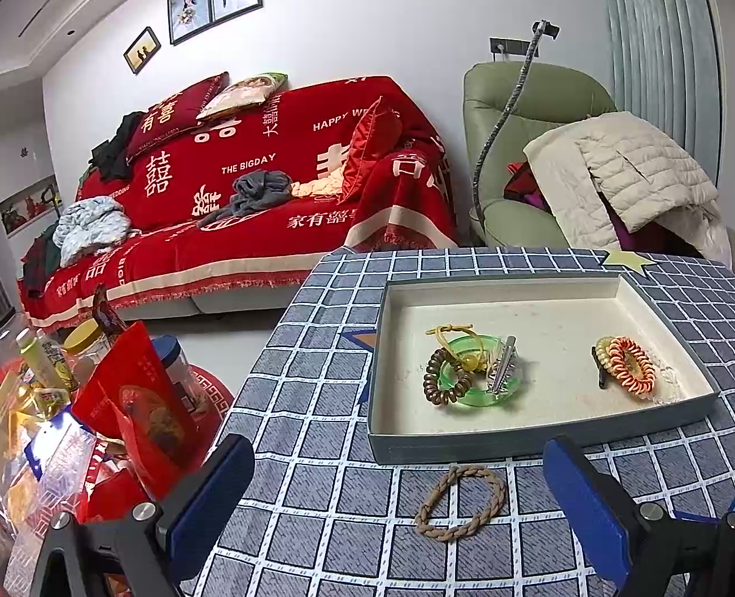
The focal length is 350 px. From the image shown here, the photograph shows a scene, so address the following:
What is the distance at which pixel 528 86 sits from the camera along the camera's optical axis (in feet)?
3.587

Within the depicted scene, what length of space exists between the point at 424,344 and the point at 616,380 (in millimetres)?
187

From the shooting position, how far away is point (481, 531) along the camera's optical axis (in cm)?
16.6

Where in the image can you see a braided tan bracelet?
(461, 503)

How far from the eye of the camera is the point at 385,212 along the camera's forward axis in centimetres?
97.5

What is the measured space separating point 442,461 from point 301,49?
80.46 inches

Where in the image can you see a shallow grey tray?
(536,448)

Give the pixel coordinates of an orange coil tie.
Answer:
[629, 366]

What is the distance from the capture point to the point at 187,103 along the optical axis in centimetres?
150.7

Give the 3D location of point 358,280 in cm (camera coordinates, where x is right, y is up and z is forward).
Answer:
(-1.2, 2.4, 47.3)

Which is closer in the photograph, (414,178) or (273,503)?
(273,503)

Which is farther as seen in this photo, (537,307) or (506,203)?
(506,203)

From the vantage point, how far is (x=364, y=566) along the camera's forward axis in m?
0.159

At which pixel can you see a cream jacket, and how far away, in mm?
[609, 177], 607 mm

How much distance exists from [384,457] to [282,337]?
0.197 meters

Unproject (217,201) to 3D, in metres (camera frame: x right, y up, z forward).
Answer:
(-0.770, 0.508, 1.628)

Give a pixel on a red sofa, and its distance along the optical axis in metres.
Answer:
(259, 194), 1.346 metres

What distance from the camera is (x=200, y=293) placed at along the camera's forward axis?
1.255 metres

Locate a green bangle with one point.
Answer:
(474, 397)

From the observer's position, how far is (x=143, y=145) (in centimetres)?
160.5

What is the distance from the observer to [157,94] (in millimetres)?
1713

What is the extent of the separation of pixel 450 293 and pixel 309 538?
0.287 meters
